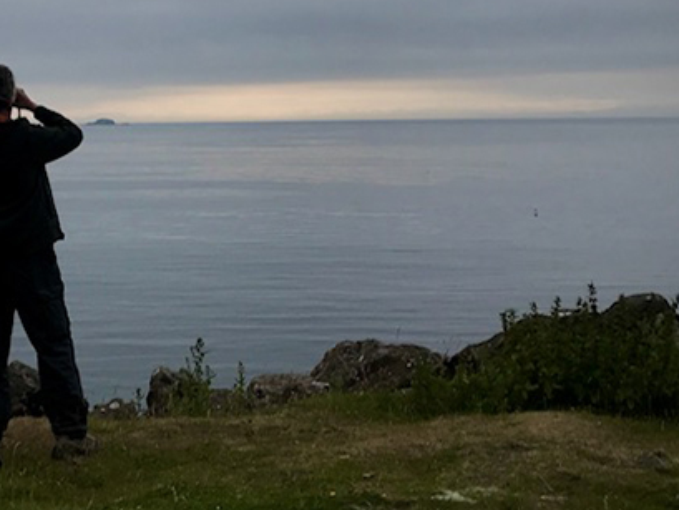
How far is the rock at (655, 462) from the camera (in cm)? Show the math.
Edges: (638, 456), (675, 465)
Real span ≈ 28.8 cm
Apparent span = √((675 - 638)² + (465 - 456)²) = 38 px
Focal length ≈ 1160 px
Distance = focal length · real span / apparent span = 1160 · 28.8 / 38 = 879.2 cm
